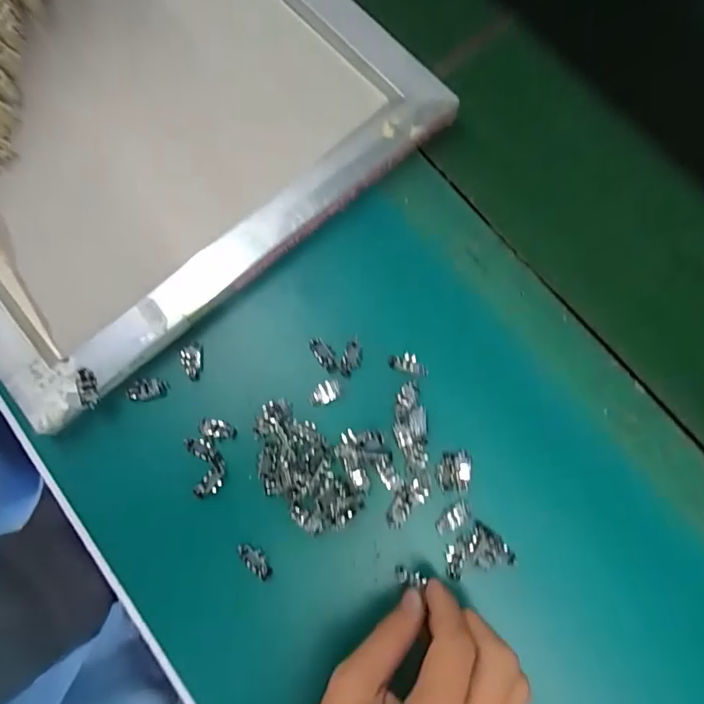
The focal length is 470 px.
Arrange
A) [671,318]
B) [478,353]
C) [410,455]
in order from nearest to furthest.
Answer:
[410,455]
[478,353]
[671,318]

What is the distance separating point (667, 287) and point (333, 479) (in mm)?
332

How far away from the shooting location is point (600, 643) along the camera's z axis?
313 mm

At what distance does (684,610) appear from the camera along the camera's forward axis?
0.998 feet

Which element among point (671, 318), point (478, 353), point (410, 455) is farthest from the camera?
point (671, 318)

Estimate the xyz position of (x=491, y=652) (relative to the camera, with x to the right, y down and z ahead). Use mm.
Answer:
(69, 149, 234)

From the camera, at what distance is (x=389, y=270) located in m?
0.383

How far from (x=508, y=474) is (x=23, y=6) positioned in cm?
52.8

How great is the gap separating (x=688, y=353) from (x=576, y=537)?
0.222 m

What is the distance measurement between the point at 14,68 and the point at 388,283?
1.099 feet

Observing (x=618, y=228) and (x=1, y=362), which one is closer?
(x=1, y=362)

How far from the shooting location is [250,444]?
401 millimetres

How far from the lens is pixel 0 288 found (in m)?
0.333

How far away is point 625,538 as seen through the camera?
32.0cm

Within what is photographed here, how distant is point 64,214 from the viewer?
2.303 feet

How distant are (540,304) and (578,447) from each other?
0.336 feet

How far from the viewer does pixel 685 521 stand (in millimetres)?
310

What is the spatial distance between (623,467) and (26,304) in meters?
0.428

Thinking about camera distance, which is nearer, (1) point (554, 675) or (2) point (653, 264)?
(1) point (554, 675)

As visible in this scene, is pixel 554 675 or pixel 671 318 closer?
pixel 554 675

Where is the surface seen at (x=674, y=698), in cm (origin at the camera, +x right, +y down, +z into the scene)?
(20.0, 21.5, 29.1)

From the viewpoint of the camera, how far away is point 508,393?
35.8cm

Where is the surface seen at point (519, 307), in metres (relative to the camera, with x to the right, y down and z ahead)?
(0.123, -0.033, 0.347)
